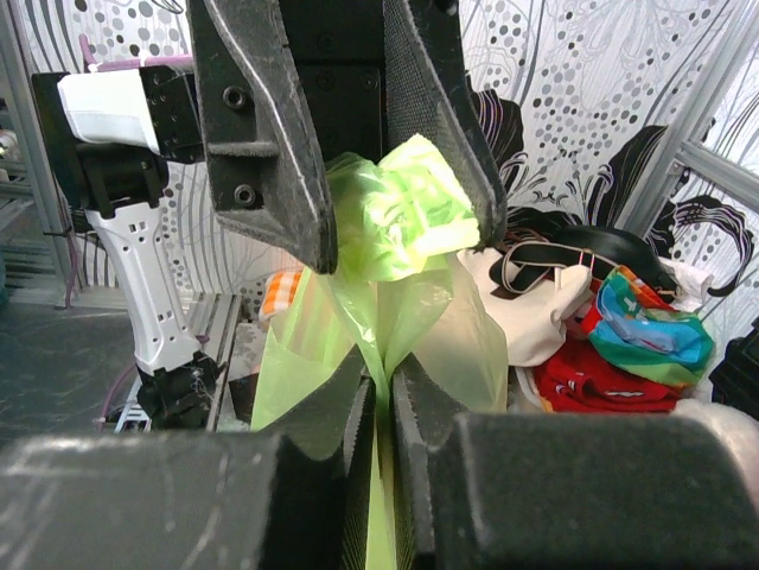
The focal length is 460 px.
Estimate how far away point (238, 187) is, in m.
0.14
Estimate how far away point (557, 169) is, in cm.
83.3
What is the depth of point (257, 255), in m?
0.88
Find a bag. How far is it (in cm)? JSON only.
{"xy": [659, 343], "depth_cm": 70.6}
